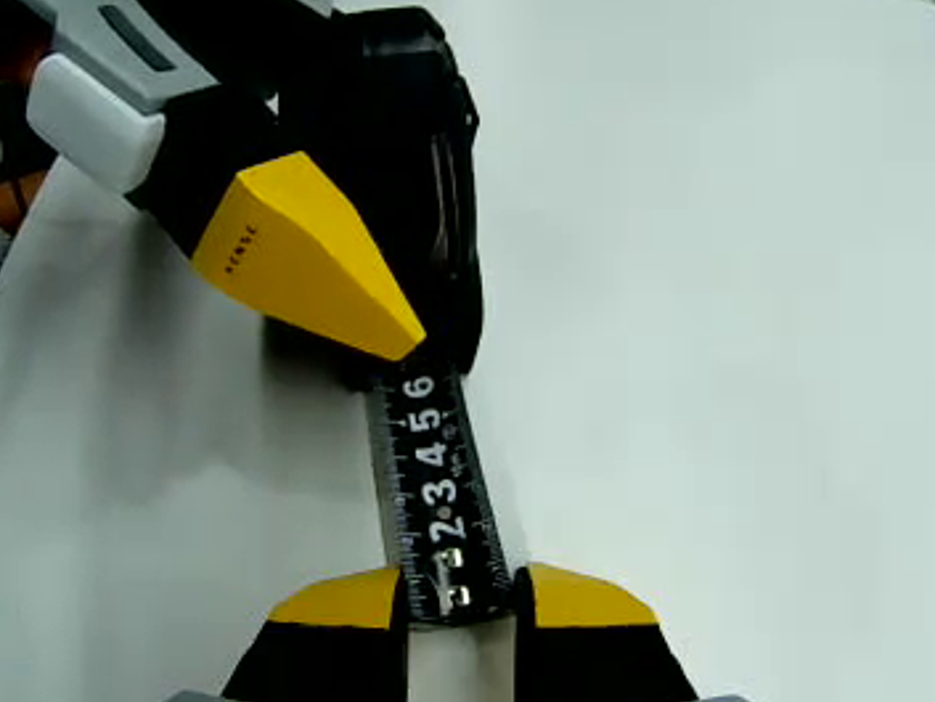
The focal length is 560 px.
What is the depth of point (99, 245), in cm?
21.1
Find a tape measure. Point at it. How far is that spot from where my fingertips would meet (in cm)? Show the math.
Where the fingertips would meet: at (483, 544), depth: about 12.5 cm
Tape measure: at (438, 515), depth: about 11.4 cm
Forward = object depth - fingertip depth = 11.4 - 12.5 = -1.1 cm
Right of the fingertips: about -1.0 cm
Down from the fingertips: about -1.3 cm
Total distance = sqrt(forward^2 + right^2 + down^2) = sqrt((-1.1)^2 + (-1.0)^2 + (-1.3)^2) = 2.0 cm
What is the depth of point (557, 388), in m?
0.16
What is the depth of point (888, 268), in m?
0.18
